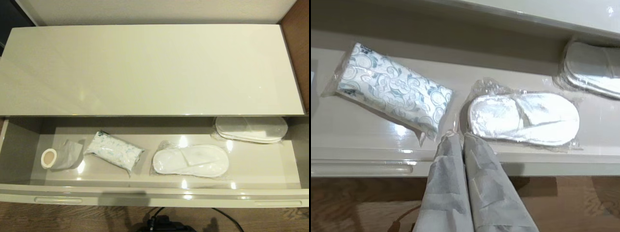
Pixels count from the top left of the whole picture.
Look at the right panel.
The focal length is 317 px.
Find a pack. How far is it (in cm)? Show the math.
Location: (394, 90)
Edge pixels: (337, 67), (442, 117)
Size in the image = sqrt((442 - 337)^2 + (117 - 67)^2) = 116 px
Actual size: about 20.3 cm
Distance = focal length * actual size / size in the image = 317 * 20.3 / 116 = 55.5 cm
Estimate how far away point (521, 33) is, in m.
0.694
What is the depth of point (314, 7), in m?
0.552
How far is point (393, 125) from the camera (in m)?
0.596
